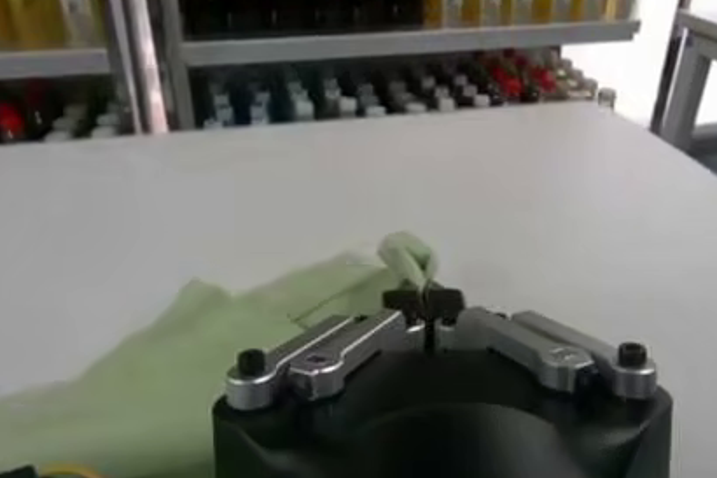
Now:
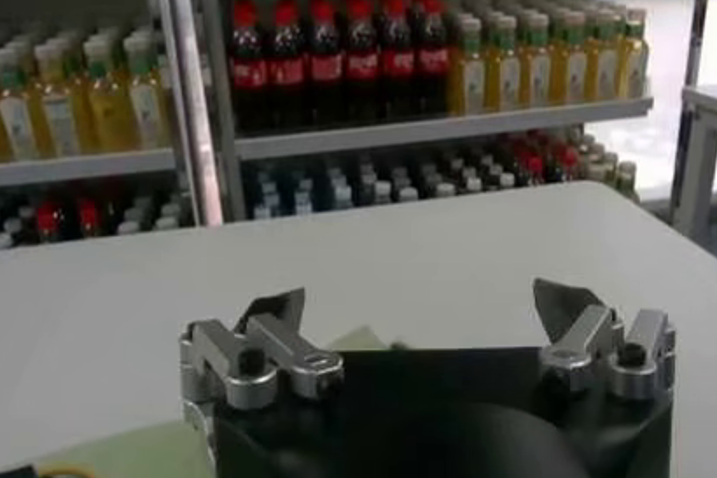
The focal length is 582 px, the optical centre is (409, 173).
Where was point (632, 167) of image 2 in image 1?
[611, 94]
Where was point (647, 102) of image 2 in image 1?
[634, 25]
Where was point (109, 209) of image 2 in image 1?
[35, 117]
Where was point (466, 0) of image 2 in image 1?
out of view
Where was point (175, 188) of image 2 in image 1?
[113, 97]
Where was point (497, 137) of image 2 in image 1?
[472, 55]
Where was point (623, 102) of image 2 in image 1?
[609, 23]
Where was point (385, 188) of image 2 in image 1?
[350, 104]
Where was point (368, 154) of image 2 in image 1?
[331, 67]
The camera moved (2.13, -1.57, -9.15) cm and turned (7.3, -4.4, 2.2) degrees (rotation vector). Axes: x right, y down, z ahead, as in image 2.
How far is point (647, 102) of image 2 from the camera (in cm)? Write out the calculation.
Same point in image 1: (634, 25)
Lens distortion: small
Corrected for the turn = (634, 25) rotated by (-7.3, 4.4, -2.2) degrees = (676, 89)
Disparity in x = 676 - 647 = 29 px
Pixels from centre = 676 - 409 = 267 px
Depth = (focal length · move right - pixels from centre · move ahead) / disparity = (582 · 2.13 - 267 · (-9.15)) / 29 = (1239.66 - (-2443.05)) / 29 = 3682.71 / 29 = 127.0 cm
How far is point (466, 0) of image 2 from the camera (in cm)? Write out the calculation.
Same point in image 1: out of view, so can't triangulate
Depth by eye ≈ 134.6 cm
